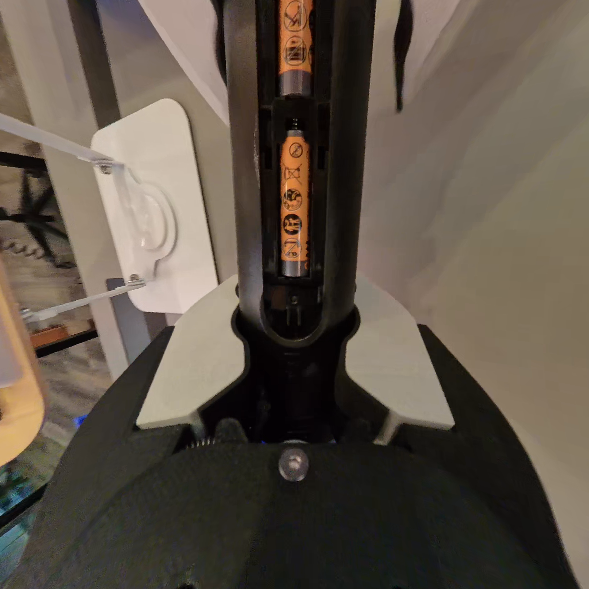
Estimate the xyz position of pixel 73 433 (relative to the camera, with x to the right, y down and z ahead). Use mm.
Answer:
(-2415, 1523, 2700)

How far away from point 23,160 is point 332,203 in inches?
81.61

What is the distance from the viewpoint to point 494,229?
0.168 meters

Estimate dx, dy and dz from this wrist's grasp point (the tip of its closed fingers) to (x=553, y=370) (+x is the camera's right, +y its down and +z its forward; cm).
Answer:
(18.3, 6.4, 3.2)

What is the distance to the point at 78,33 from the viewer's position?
0.908ft

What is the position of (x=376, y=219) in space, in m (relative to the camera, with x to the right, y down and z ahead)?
(0.066, -0.060, 0.198)

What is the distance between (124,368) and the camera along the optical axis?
426mm

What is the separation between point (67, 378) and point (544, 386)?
3.345 metres

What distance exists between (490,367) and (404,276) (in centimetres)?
9.5

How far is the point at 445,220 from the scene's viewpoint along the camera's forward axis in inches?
7.05

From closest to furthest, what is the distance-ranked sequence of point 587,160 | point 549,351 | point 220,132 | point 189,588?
point 189,588 → point 587,160 → point 549,351 → point 220,132

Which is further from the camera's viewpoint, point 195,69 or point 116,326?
point 116,326

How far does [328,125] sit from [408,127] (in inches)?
5.58

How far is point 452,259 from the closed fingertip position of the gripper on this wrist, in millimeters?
124

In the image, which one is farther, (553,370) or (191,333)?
(553,370)

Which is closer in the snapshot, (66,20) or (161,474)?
(161,474)

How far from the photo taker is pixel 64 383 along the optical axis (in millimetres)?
2452

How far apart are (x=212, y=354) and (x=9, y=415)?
207 millimetres

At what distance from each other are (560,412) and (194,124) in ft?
1.292

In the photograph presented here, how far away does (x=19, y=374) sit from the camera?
0.550 ft

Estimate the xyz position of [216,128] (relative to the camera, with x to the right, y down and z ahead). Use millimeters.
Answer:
(-75, -159, 236)

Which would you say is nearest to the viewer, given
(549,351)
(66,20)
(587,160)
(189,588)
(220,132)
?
(189,588)

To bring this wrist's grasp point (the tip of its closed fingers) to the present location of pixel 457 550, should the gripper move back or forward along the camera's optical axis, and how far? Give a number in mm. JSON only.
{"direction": "back", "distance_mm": 104}

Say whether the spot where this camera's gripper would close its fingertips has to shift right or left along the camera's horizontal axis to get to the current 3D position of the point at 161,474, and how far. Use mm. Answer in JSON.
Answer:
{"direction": "left", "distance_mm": 26}

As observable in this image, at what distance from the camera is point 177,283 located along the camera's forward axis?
12.18 inches

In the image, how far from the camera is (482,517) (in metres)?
0.042

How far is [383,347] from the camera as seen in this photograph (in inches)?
3.16
